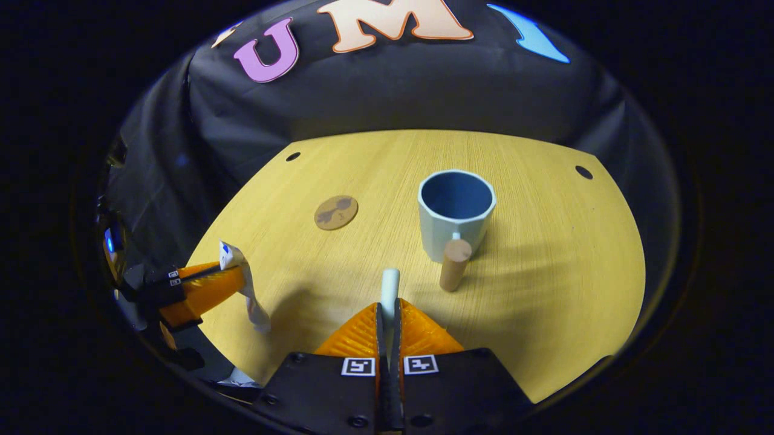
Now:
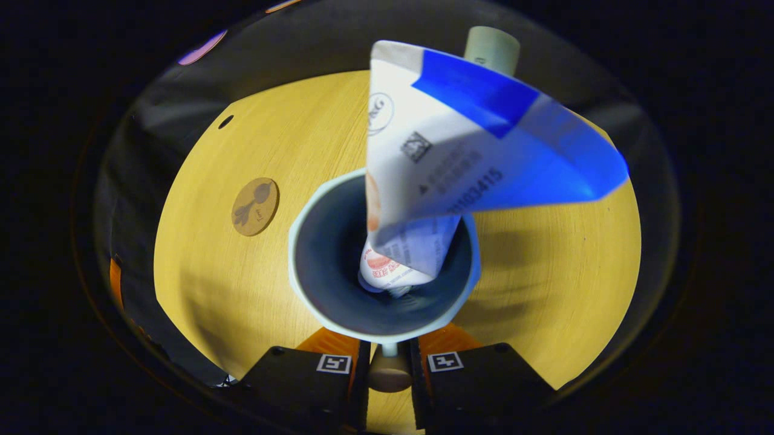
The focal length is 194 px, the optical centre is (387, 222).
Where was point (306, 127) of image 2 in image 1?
[374, 168]
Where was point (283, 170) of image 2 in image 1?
[360, 191]
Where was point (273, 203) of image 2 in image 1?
[354, 210]
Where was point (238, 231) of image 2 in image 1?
[319, 226]
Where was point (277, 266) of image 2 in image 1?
[354, 247]
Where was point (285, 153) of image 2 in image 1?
[361, 182]
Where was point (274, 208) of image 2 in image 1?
[354, 213]
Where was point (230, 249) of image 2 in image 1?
[306, 239]
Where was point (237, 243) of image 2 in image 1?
[317, 234]
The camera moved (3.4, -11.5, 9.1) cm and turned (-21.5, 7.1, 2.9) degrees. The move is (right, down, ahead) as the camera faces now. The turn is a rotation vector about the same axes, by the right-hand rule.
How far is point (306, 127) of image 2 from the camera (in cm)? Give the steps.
Match in image 1: (374, 168)
Lens distortion: too large to triangulate
Estimated depth ~ 23.8 cm
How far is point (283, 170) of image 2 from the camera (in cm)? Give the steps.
Match in image 1: (360, 191)
Lens distortion: too large to triangulate
Estimated depth ~ 21.8 cm
